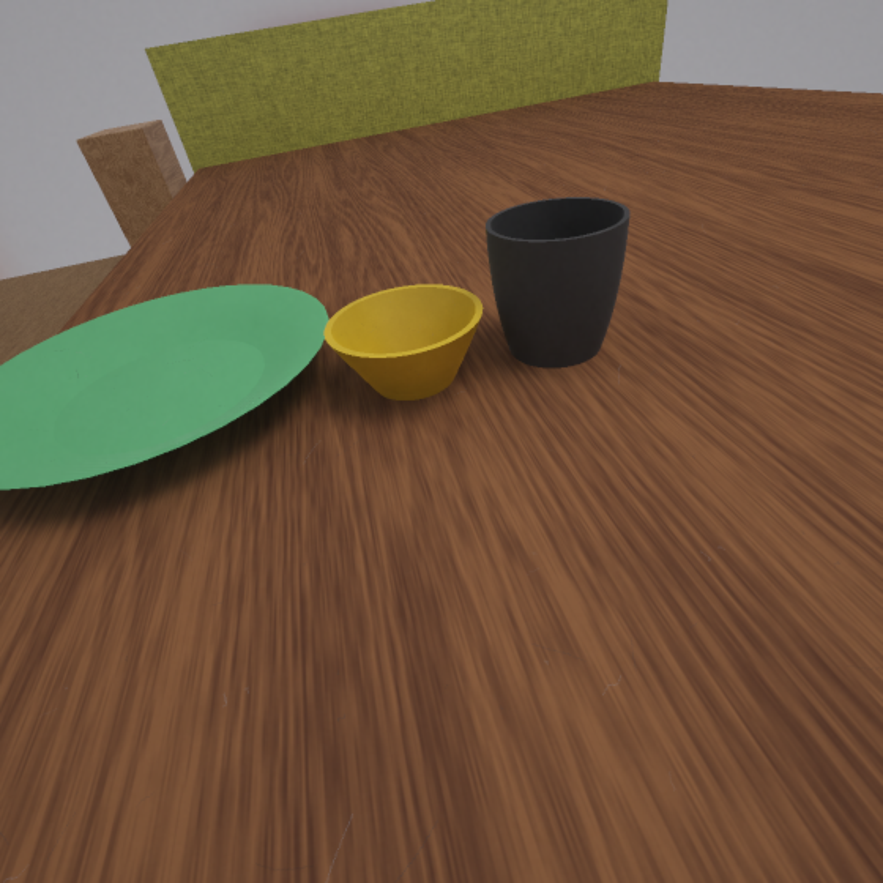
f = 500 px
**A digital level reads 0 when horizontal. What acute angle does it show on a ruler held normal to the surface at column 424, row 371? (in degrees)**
27 degrees.

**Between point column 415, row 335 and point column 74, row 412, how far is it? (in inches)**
7.9 inches.

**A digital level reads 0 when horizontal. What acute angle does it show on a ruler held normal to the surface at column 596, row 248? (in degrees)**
1 degree.

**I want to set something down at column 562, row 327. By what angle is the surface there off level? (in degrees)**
81 degrees.

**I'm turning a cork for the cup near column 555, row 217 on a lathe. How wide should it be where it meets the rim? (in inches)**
2.4 inches.

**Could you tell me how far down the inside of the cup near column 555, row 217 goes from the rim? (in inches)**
2.4 inches.

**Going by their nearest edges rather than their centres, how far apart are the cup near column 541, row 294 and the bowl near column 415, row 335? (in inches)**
0.3 inches.

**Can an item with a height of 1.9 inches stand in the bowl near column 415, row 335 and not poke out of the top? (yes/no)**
No.

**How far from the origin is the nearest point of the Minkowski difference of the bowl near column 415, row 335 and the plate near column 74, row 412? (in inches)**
0.4 inches.

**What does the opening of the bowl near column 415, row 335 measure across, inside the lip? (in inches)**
2.9 inches.

